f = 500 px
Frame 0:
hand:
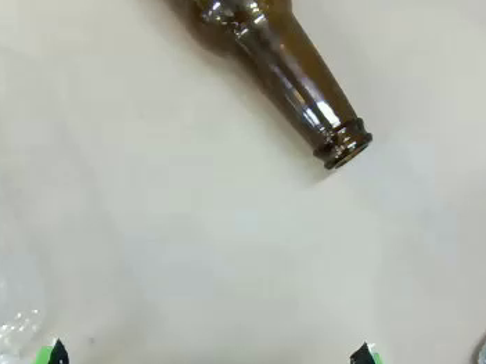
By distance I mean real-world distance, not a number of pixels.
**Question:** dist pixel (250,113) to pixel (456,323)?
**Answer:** 14.9 cm.

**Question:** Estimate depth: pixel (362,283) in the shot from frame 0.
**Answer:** 23.8 cm.

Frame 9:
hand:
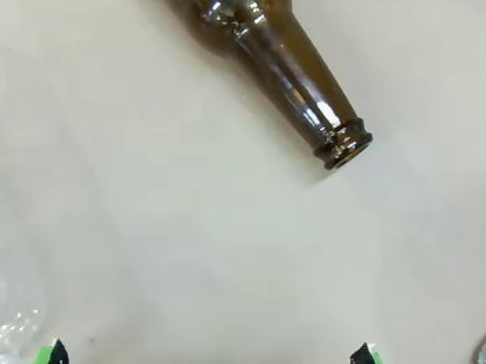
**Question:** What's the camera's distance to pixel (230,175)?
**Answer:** 24.9 cm.

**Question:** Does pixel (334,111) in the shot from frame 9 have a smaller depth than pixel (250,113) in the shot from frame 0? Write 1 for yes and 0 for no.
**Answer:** 1

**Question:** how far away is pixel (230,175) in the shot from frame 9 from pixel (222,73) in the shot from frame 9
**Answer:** 5.4 cm.

